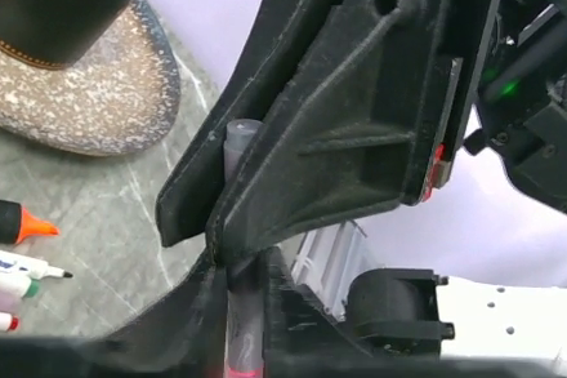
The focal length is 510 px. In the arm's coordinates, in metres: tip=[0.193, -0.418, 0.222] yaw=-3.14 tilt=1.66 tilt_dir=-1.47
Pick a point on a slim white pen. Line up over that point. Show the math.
Slim white pen: pixel (8, 321)
Spot straight below the gripper: (248, 255)
Gap right in the image ≈ -0.004 m
Gap up in the image ≈ 0.058 m (as if seen from straight overhead; perspective puts the point's pixel below the landing spot)
Image right, in the arm's axes = (cos(yaw), sin(yaw)) = (cos(-3.14), sin(-3.14)) = (-1.000, -0.002)
Image up, in the arm's axes = (-sin(yaw), cos(yaw)) = (0.002, -1.000)
Move = gap right × image right + gap up × image up = -0.004 × (-1.000, -0.002) + 0.058 × (0.002, -1.000) = (0.004, -0.058) m
Goal = tip + move = (0.193, -0.418) + (0.004, -0.058) = (0.197, -0.476) m
Distance to move = √(0.004² + (-0.058)²) = 0.058 m
Lined up already (within 0.02 m)? 0.058 ≥ 0.02, so no
